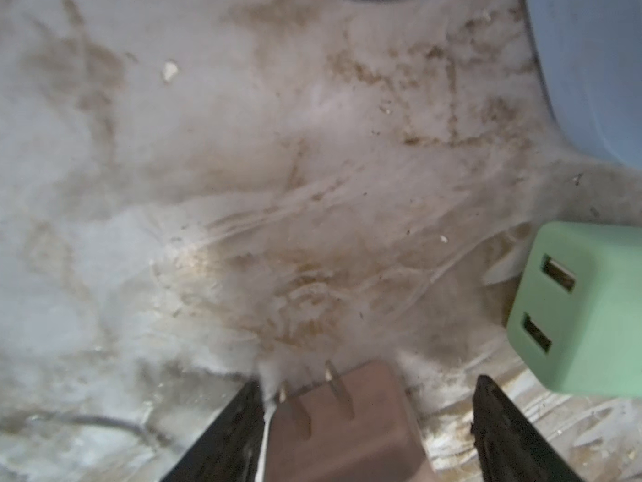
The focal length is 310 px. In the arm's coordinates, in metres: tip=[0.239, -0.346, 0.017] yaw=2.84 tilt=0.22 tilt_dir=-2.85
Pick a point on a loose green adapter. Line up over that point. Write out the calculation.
Loose green adapter: at (619, 311)
Where the gripper would land: (361, 383)
Gap right in the image ≈ 0.057 m
Gap up in the image ≈ 0.036 m
Image right, in the arm's axes = (cos(yaw), sin(yaw)) = (cos(2.84), sin(2.84)) = (-0.955, 0.297)
Image up, in the arm's axes = (-sin(yaw), cos(yaw)) = (-0.297, -0.955)
Move = gap right × image right + gap up × image up = 0.057 × (-0.955, 0.297) + 0.036 × (-0.297, -0.955) = (-0.065, -0.017) m
New position = tip + move = (0.239, -0.346) + (-0.065, -0.017) = (0.174, -0.363) m
Length of the move = √((-0.065)² + (-0.017)²) = 0.067 m
Already lined up (within 0.02 m)? 0.067 ≥ 0.02, so no
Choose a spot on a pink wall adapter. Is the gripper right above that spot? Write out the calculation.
Pink wall adapter: at (348, 424)
Where the gripper would land: (361, 383)
Gap right in the image ≈ -0.006 m
Gap up in the image ≈ 0.006 m (as if seen from straight overhead; perspective puts the point's pixel below the landing spot)
Image right, in the arm's axes = (cos(yaw), sin(yaw)) = (cos(2.84), sin(2.84)) = (-0.955, 0.297)
Image up, in the arm's axes = (-sin(yaw), cos(yaw)) = (-0.297, -0.955)
Move = gap right × image right + gap up × image up = -0.006 × (-0.955, 0.297) + 0.006 × (-0.297, -0.955) = (0.004, -0.008) m
New position = tip + move = (0.239, -0.346) + (0.004, -0.008) = (0.243, -0.354) m
Length of the move = √(0.004² + (-0.008)²) = 0.009 m
Lined up (within 0.02 m)? 0.009 < 0.02, so yes
